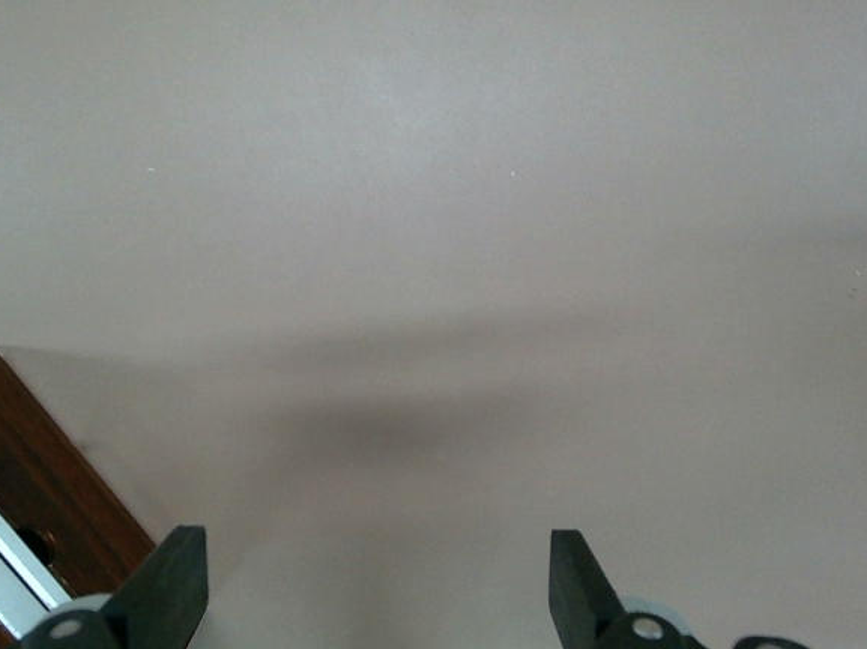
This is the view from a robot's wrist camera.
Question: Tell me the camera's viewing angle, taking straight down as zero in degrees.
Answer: Roughly 15 degrees

